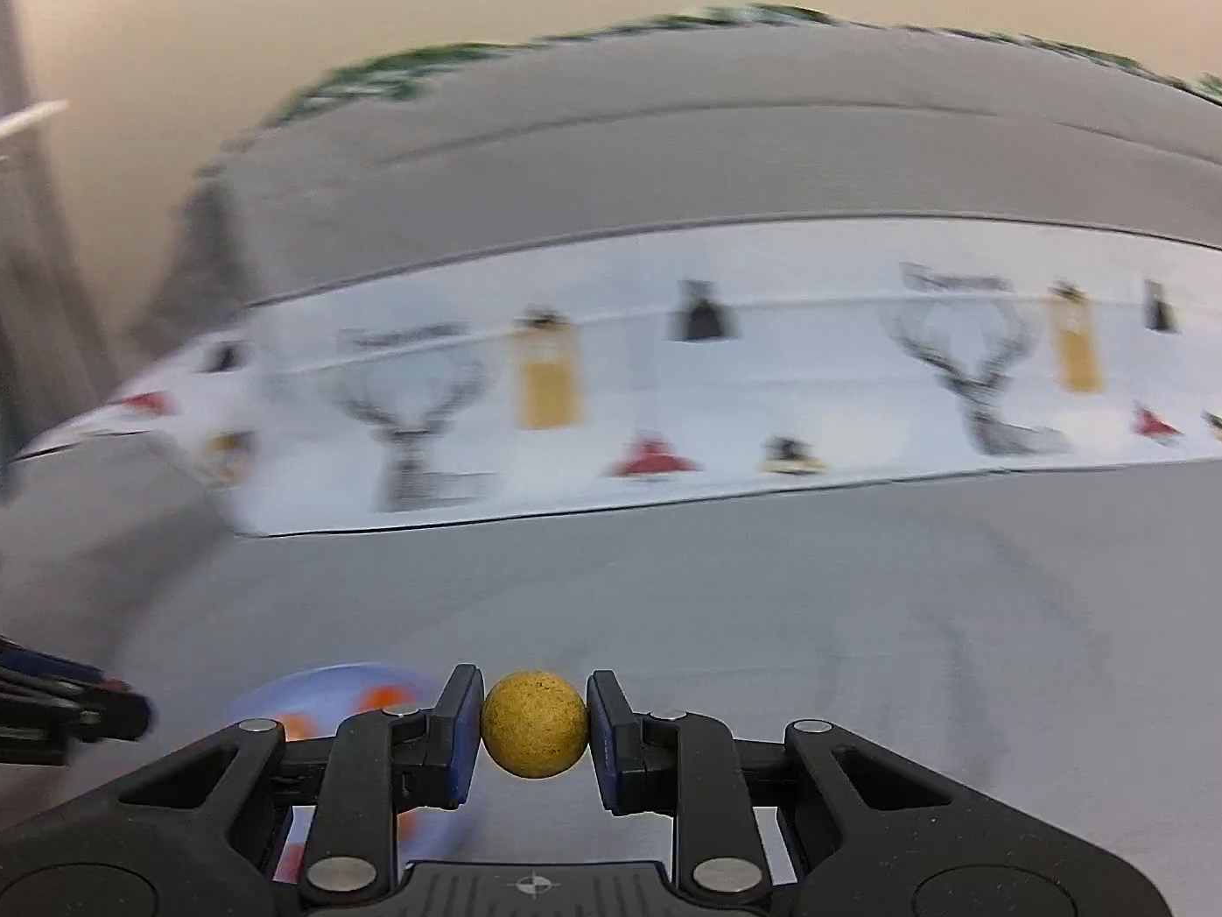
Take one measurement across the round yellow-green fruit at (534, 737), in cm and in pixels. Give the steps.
Real size: about 2.2 cm
Endpoints: (534, 671), (534, 778)
Size in the image = 778 - 671 = 107 px
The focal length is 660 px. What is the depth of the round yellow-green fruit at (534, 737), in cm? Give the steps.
Distance from the camera = focal length * real size / size in the image = 660 * 2.2 / 107 = 13.6 cm
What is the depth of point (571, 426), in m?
0.669
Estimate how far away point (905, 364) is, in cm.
58.9
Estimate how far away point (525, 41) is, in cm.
66.9
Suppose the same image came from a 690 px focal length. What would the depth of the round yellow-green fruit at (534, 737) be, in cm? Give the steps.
Distance from the camera = focal length * real size / size in the image = 690 * 2.2 / 107 = 14.2 cm
